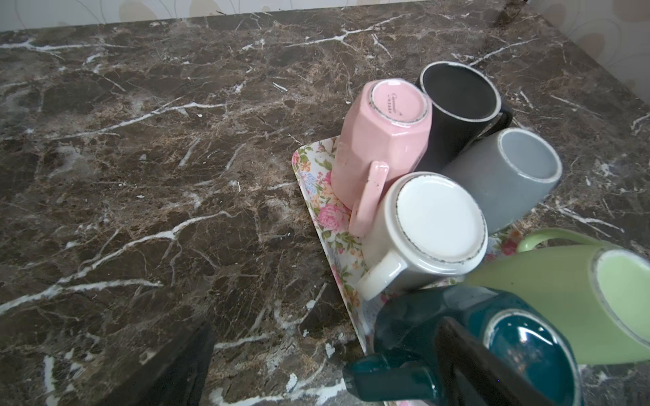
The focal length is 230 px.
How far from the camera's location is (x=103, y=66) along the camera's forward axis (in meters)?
0.324

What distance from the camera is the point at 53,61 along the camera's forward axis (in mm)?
320

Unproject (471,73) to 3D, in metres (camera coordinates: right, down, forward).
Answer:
(0.152, -0.123, 0.231)

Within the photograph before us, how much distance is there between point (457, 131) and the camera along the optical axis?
0.687ft

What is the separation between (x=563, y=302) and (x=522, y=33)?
1.857ft

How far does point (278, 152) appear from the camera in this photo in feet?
0.946

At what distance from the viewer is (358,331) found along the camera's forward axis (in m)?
0.199

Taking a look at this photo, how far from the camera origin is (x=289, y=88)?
1.117 feet

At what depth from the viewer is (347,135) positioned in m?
0.191

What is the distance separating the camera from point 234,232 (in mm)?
241

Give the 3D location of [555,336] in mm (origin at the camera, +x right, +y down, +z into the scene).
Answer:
(117, 63, 114)

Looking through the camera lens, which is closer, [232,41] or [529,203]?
[529,203]

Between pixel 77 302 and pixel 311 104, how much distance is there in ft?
1.060

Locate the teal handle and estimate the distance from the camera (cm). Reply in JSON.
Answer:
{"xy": [387, 377], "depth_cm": 13.7}

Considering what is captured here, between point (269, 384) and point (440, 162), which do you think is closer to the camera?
point (269, 384)

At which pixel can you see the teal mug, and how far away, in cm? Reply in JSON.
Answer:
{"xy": [510, 344], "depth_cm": 11.2}

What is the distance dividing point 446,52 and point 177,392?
54.5 cm

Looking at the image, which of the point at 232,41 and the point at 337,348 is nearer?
the point at 337,348

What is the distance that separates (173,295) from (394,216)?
20.9 centimetres
